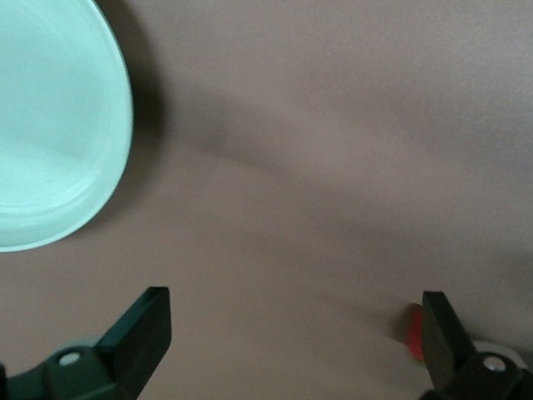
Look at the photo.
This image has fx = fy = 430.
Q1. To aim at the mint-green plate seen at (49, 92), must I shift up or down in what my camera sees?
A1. Up.

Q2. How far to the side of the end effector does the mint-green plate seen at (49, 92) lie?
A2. 15.5 cm to the left.

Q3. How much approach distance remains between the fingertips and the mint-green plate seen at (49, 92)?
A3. 9.9 cm.

